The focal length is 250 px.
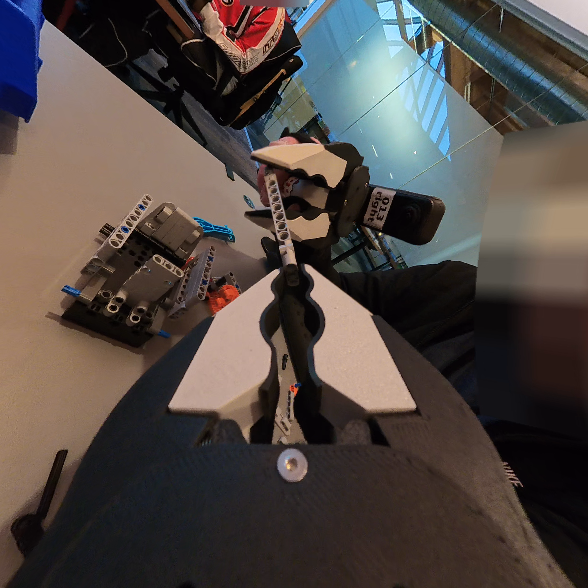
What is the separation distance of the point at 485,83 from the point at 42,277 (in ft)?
17.249

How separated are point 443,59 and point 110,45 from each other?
4.246 meters

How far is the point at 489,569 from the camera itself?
0.038 m

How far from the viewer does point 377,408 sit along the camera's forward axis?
0.063 m

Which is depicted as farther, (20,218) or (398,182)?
(398,182)

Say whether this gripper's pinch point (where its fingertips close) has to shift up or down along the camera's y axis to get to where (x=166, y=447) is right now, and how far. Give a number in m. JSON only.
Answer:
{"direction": "down", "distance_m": 0.050}

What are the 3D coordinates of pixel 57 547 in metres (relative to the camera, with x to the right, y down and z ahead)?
(-0.041, 0.044, 0.042)

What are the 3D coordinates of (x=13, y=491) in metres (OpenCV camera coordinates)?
(-0.145, 0.102, 0.128)

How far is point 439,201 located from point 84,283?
1.025ft

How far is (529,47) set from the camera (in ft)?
7.612

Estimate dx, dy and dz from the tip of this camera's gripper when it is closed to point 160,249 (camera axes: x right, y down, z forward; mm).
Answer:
(-133, -29, 94)

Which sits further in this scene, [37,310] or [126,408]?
[37,310]

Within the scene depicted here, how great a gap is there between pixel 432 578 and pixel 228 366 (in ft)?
0.195

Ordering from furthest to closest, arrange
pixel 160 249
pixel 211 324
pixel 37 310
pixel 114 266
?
pixel 160 249 > pixel 114 266 > pixel 37 310 > pixel 211 324

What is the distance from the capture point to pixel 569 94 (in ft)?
6.948

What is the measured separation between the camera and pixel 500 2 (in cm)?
193.3

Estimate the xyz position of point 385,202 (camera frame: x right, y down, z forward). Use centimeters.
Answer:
(9.6, -9.6, 25.9)

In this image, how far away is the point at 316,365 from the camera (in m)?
0.075

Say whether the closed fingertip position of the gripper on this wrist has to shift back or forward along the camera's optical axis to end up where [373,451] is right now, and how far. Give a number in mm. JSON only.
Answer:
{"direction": "back", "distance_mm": 100}

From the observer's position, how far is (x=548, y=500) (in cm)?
26.5

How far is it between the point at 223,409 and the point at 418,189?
235.2 centimetres

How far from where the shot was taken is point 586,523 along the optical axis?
0.242 metres

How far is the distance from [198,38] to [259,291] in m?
1.840

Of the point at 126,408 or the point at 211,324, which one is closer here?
the point at 126,408

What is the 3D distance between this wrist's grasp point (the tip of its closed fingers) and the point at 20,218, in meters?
0.214

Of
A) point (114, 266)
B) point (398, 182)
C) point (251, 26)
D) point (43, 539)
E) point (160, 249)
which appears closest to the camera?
point (43, 539)

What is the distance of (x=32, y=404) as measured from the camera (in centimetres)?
14.7
